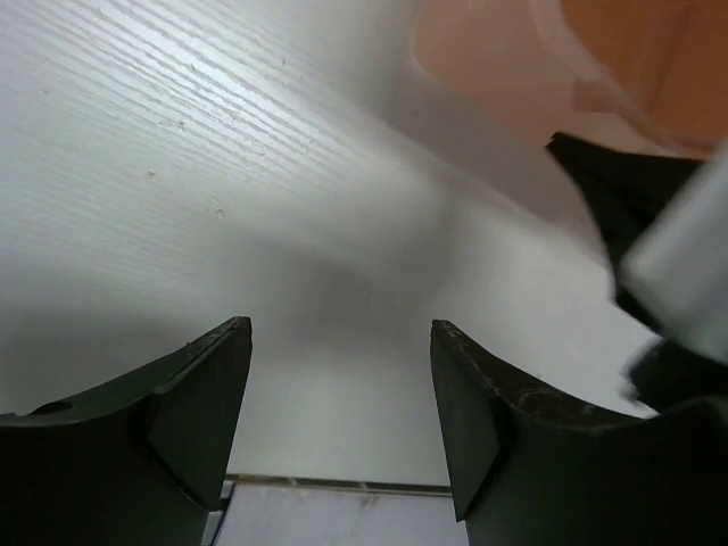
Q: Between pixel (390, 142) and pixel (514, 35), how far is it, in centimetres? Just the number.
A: 8.8
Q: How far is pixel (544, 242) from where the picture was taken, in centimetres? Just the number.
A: 33.2
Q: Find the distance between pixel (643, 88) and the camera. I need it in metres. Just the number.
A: 0.345
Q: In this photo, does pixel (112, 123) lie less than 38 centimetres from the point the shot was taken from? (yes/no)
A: yes
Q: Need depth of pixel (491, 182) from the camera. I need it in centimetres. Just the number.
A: 29.3
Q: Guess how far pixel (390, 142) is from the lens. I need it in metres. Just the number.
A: 0.250
